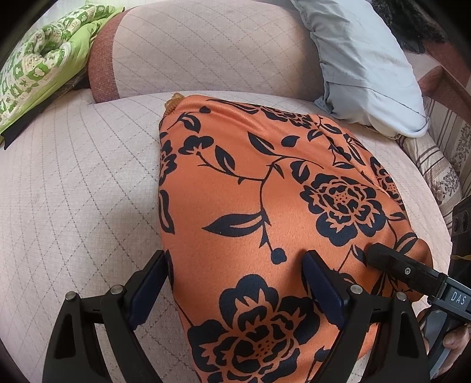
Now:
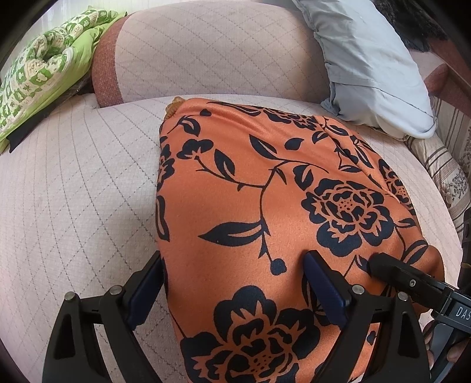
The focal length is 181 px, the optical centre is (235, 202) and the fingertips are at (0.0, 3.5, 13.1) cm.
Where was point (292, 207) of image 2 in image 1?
[292, 197]
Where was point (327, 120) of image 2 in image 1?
[321, 119]
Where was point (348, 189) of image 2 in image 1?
[342, 183]
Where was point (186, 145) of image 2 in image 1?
[187, 142]
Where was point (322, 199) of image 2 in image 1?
[319, 192]
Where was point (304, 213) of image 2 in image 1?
[303, 203]
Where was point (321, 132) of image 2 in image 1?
[316, 130]
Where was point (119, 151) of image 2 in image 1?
[118, 147]
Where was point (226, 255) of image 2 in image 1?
[229, 245]
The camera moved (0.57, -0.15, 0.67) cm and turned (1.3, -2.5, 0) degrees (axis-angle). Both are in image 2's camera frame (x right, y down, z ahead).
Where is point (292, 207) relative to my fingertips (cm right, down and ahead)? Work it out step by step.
Same point in image 1: (292, 197)
Lens distortion: small
Without the rotation = (292, 197) rotated by (-1.3, 2.5, 0) degrees = (301, 201)
Disparity in x = 301 − 292 = 9 px, too small to triangulate
Estimated depth ≈ 11.1 cm
Right of the camera ≈ 3.7 cm
Down from the camera ≈ 0.3 cm
Offset = (right, down, depth) − fingertips = (3.7, 0.3, 11.1) − (0.0, 3.5, 13.1) = (3.7, -3.2, -2.0) cm
Between the fingers? no
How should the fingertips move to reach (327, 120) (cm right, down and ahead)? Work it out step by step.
Same point in image 1: (321, 119)
Lens distortion: too large to triangulate
Estimated depth ≈ 16.8 cm
Right of the camera ≈ 10.3 cm
Down from the camera ≈ -9.1 cm
Offset = (right, down, depth) − fingertips = (10.3, -9.1, 16.8) − (0.0, 3.5, 13.1) = (10.3, -12.6, 3.7) cm
Between the fingers? no
